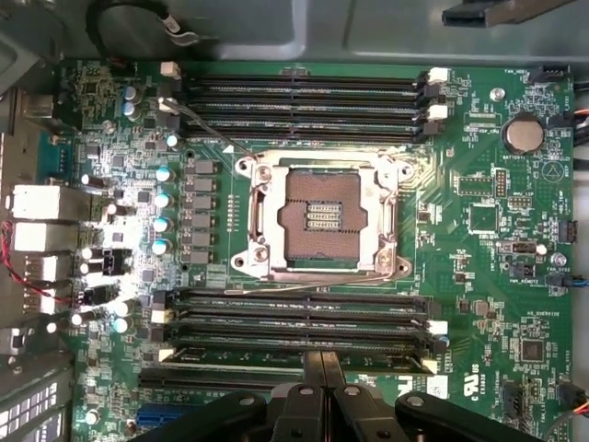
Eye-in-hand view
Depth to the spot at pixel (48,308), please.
roughly 7.8 in
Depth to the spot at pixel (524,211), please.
roughly 8.1 in
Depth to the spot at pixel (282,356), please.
roughly 7.7 in
